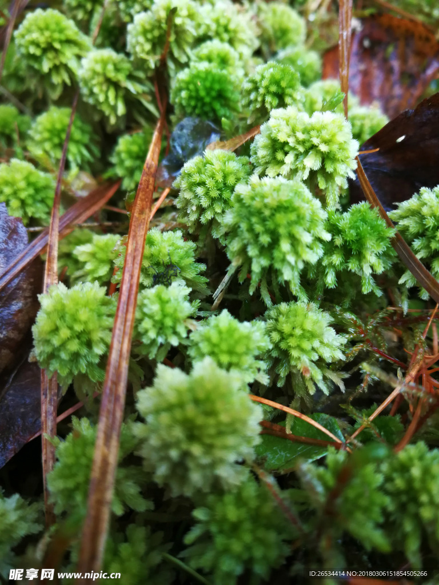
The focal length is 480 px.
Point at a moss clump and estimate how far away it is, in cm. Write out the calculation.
Position in the image: (196, 428)
Opposite edges: (193, 495), (200, 362)
Size in pixels = sqrt((200 - 193)^2 + (495 - 362)^2) = 133 px
Physical size: about 1.9 cm
Depth = focal length * physical size / size in pixels = 480 * 1.9 / 133 = 6.9 cm
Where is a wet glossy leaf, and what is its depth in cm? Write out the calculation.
Position in the image: (294, 450)
Opposite edges: (263, 460), (337, 424)
Size in pixels = sqrt((337 - 263)^2 + (460 - 424)^2) = 82 px
Physical size: about 1.4 cm
Depth = focal length * physical size / size in pixels = 480 * 1.4 / 82 = 8.2 cm
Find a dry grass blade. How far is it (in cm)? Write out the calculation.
Position in the image: (116, 373)
Opposite edges: (81, 580), (162, 113)
Size in pixels = sqrt((162 - 81)^2 + (580 - 113)^2) = 474 px
Physical size: about 7.3 cm
Depth = focal length * physical size / size in pixels = 480 * 7.3 / 474 = 7.4 cm
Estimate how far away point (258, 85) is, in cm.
9.6
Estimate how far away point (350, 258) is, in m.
0.086
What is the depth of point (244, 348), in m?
0.077
